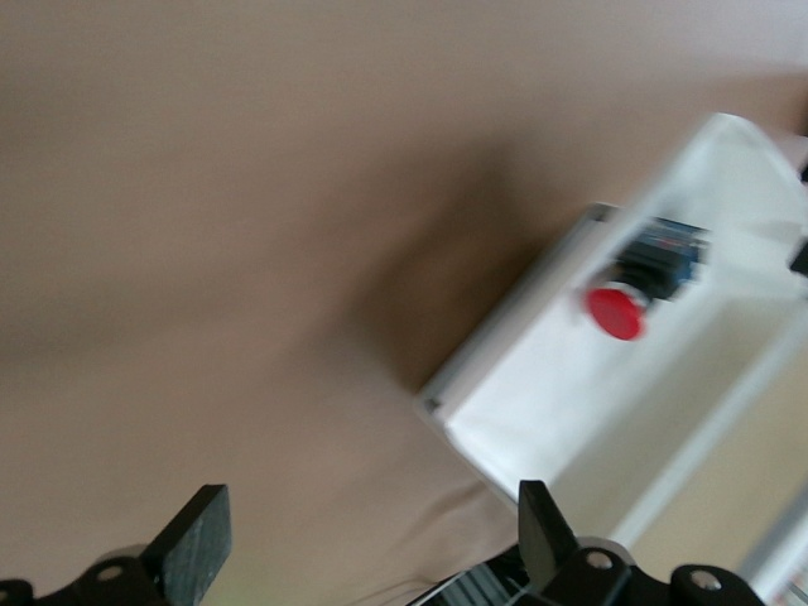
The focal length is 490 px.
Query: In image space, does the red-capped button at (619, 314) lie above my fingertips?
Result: Yes.
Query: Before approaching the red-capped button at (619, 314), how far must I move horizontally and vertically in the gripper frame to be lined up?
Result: 13.6 cm to the right, 4.7 cm up.
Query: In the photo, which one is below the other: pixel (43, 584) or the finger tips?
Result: Pixel (43, 584).
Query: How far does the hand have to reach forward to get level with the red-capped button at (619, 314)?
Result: 13.1 cm.
